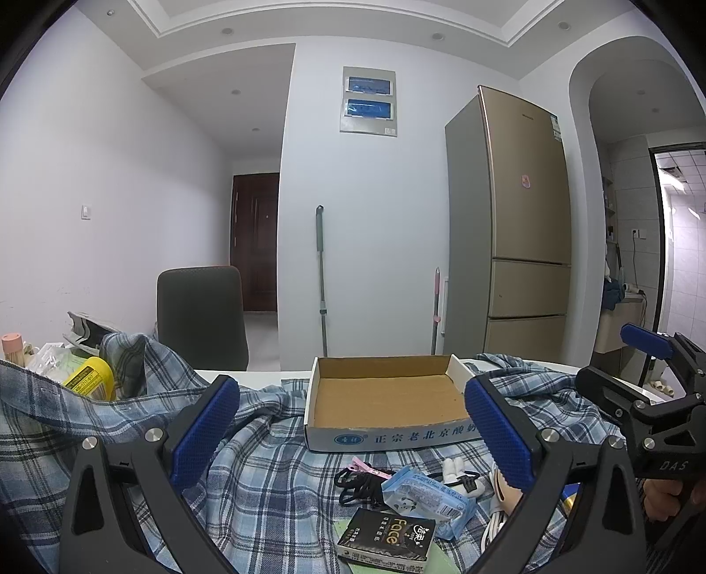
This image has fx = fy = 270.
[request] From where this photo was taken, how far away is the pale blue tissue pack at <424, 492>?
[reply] 17.2 centimetres
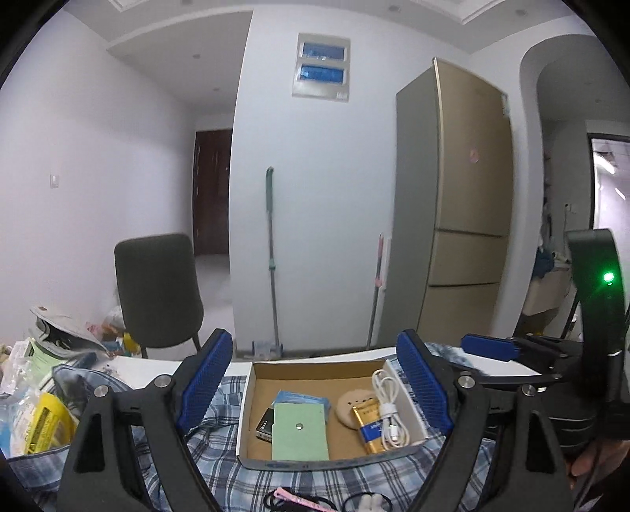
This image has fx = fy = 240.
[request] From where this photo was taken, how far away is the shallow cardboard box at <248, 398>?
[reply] 31.4 centimetres
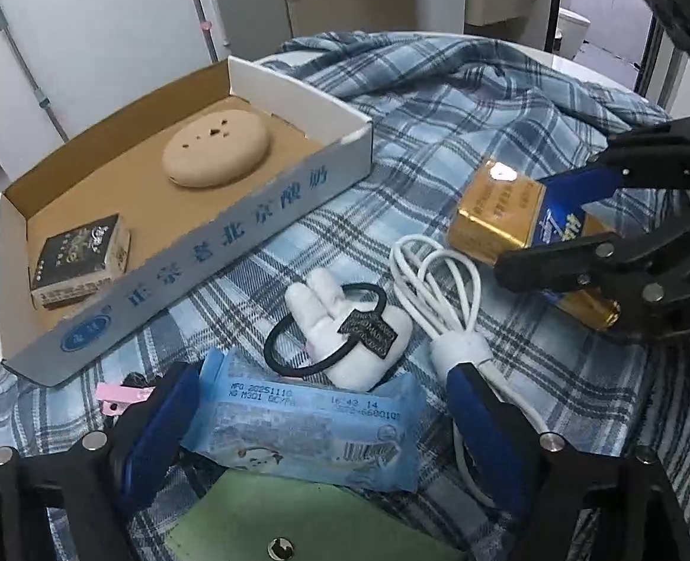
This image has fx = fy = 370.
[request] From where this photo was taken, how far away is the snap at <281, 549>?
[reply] 10.5 centimetres
